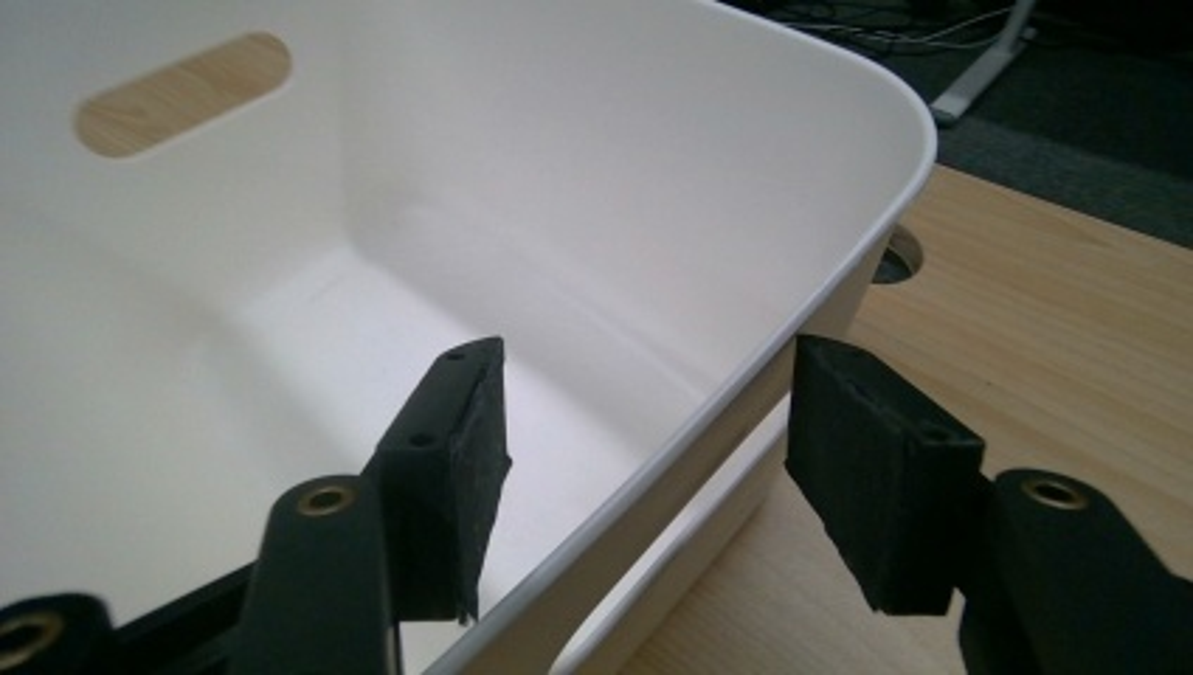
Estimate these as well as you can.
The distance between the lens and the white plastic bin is 24.3 cm.
